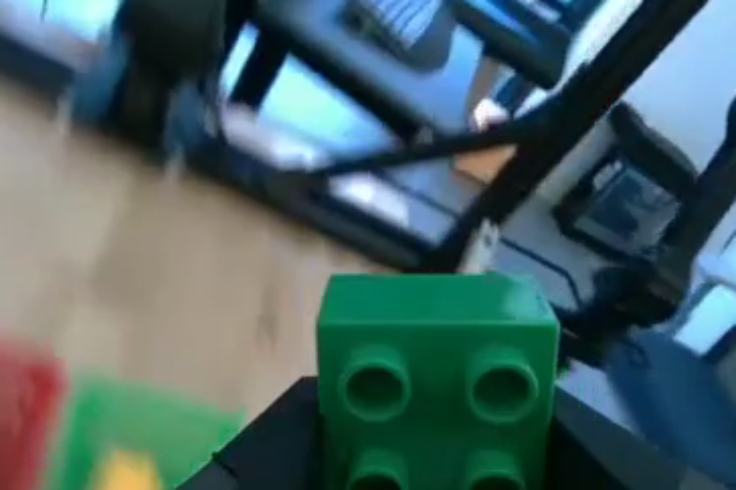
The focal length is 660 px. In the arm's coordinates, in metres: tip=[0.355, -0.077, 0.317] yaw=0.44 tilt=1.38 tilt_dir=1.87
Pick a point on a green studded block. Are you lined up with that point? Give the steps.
Green studded block: pixel (433, 458)
Going straight down, the gripper lands at: (434, 412)
Offset right in the picture ≈ -0.006 m
Offset up in the picture ≈ -0.018 m
Picture right, in the arm's axes = (cos(yaw), sin(yaw)) = (cos(0.44), sin(0.44)) = (0.905, 0.426)
Picture up, in the arm's axes = (-sin(yaw), cos(yaw)) = (-0.426, 0.905)
Move = offset right × picture right + offset up × picture up = -0.006 × (0.905, 0.426) + (-0.018) × (-0.426, 0.905) = (0.002, -0.019) m
Target = tip + move = (0.355, -0.077) + (0.002, -0.019) = (0.357, -0.096) m
Distance to move = √(0.002² + (-0.019)²) = 0.019 m
Lined up (within 0.02 m)? 0.019 < 0.02, so yes
